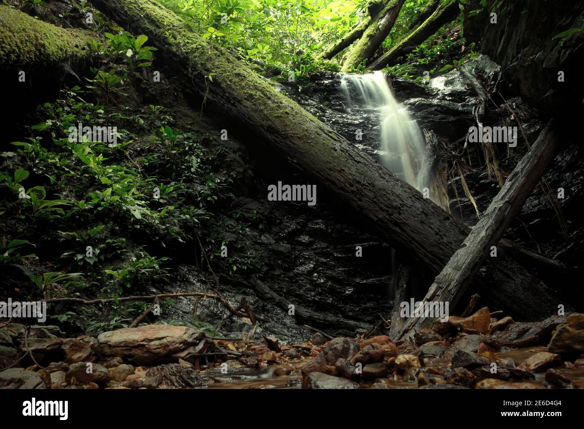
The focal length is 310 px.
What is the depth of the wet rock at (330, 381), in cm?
185.8
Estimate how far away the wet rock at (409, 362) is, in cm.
209.2
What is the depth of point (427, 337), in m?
2.832
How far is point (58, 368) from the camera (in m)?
2.158
